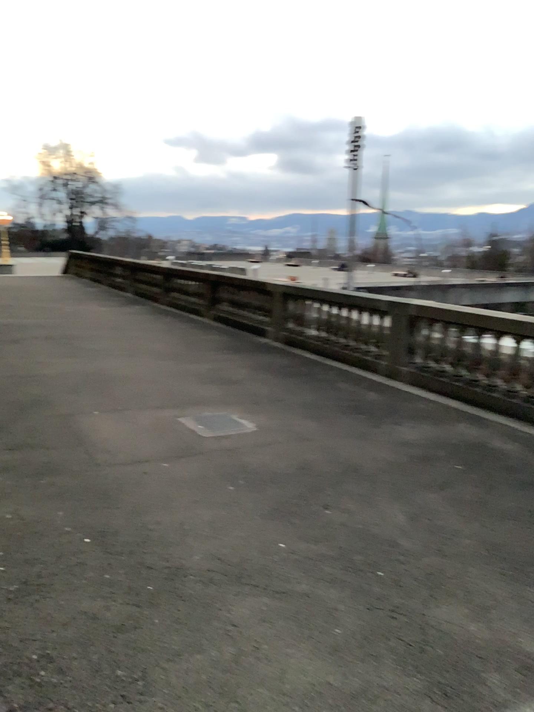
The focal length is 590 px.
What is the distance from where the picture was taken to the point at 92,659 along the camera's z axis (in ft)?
7.86

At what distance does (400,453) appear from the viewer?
498cm

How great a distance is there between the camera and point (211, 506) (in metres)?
3.83

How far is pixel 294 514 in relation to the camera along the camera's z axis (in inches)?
149

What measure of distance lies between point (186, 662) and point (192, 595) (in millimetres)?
451

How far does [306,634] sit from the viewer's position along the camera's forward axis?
103 inches

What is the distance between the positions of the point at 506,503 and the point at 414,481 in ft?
2.11

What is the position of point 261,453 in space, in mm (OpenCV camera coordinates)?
(-36, 861, 4844)

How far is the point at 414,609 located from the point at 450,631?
0.20m

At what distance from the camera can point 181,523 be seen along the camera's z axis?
358 cm

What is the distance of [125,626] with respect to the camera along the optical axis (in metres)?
2.61

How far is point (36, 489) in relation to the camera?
155 inches

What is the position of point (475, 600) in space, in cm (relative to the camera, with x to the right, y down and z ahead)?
(105, 127, 297)

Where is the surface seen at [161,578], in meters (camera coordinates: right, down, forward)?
(-0.53, 1.16, 2.98)

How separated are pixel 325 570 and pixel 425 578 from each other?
1.74ft

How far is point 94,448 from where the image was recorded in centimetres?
475
